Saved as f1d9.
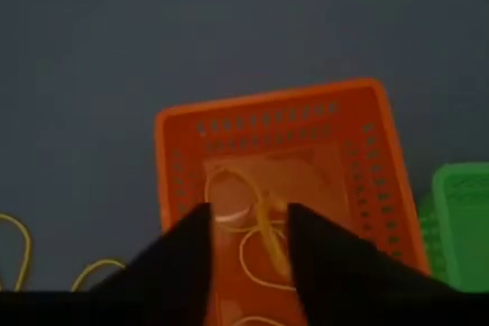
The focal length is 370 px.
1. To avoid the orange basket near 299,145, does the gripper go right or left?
left
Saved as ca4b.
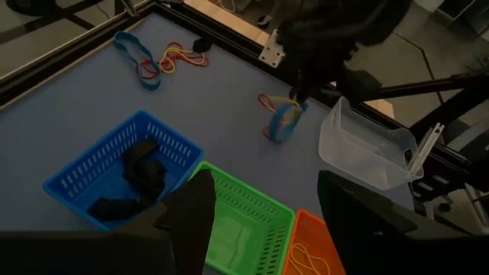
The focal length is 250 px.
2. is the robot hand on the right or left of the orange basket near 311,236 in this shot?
left
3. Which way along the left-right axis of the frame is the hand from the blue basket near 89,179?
right
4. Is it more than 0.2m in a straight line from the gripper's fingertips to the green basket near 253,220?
yes
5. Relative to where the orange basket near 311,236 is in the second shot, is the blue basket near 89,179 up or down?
up
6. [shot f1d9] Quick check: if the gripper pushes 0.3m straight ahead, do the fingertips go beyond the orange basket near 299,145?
yes
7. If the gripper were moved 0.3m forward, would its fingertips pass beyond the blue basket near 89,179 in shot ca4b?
yes
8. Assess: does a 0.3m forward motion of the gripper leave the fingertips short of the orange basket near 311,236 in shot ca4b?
no
